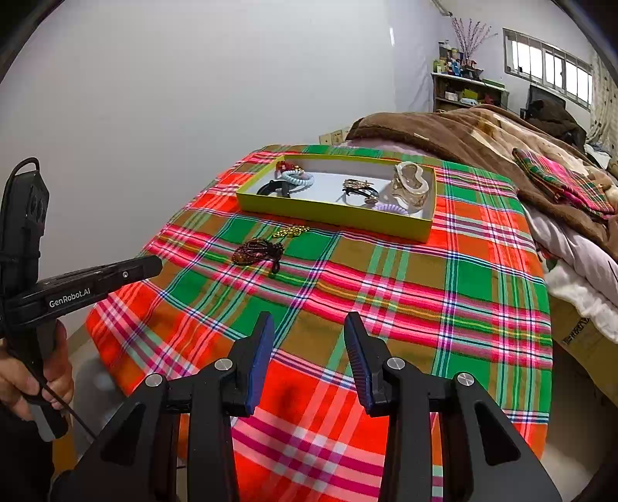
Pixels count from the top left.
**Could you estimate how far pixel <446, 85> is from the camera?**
About 152.1 cm.

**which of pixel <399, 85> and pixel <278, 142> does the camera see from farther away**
Pixel <399, 85>.

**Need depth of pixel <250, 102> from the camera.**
About 86.3 cm.

